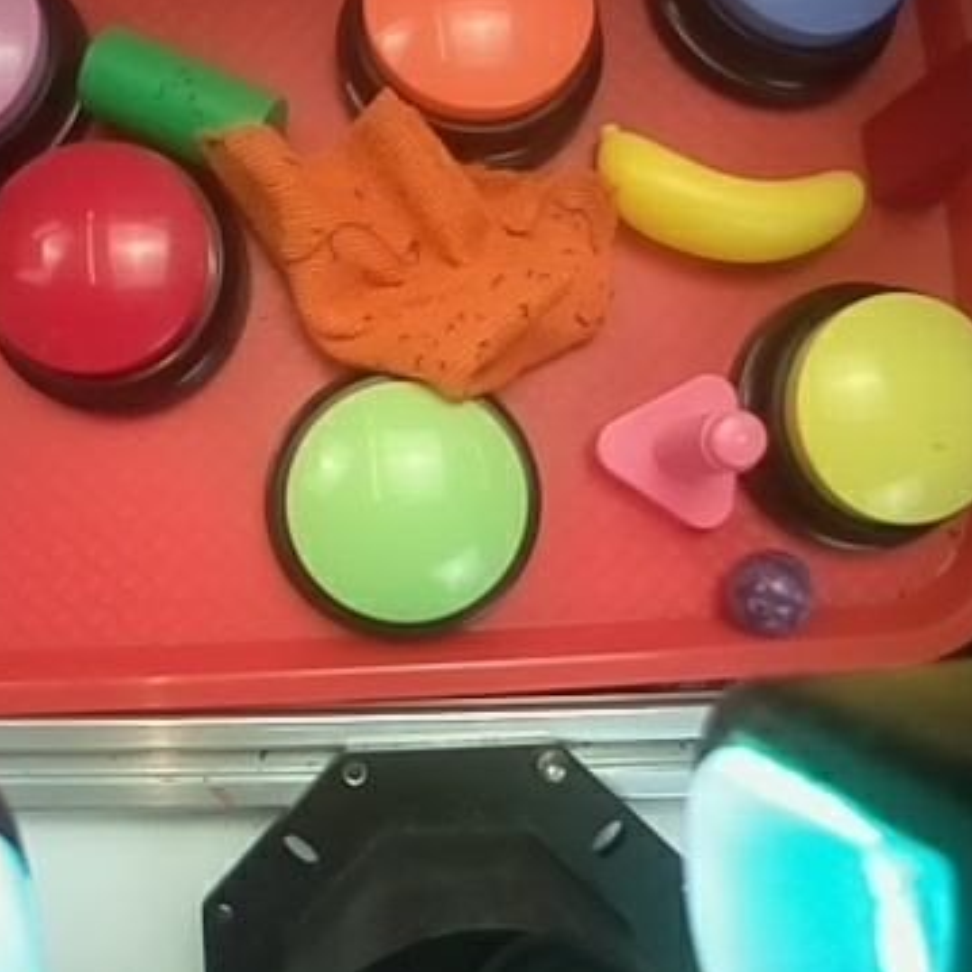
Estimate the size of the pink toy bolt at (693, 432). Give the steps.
Physical size ~ 4.6 cm
Endpoints: (646, 500), (728, 382)
Size in the image = sqrt((728 - 646)**2 + (500 - 382)**2) = 144 px
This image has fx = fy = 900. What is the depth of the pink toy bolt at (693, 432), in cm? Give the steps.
Distance from the camera = focal length * physical size / size in the image = 900 * 4.6 / 144 = 28.8 cm
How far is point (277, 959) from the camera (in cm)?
25.8
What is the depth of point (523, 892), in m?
0.217
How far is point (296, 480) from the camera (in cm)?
26.1
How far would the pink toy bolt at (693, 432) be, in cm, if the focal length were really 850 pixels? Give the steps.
Distance from the camera = focal length * physical size / size in the image = 850 * 4.6 / 144 = 27.2 cm
